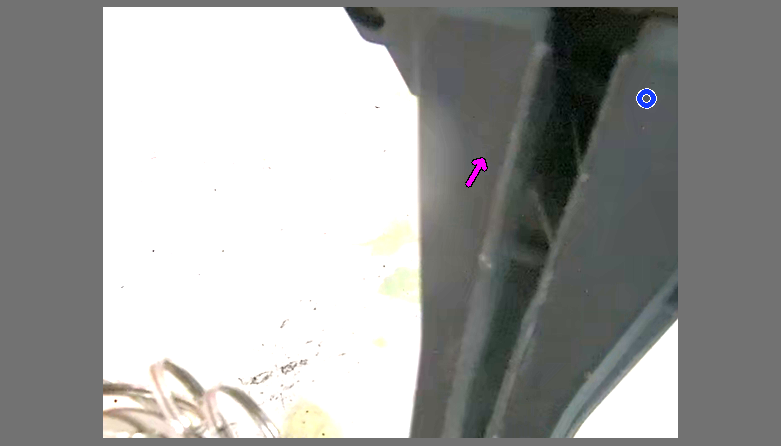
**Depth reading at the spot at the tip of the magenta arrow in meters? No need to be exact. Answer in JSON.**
{"result_m": 0.08}

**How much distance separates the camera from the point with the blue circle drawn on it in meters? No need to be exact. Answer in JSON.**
{"result_m": 0.07}

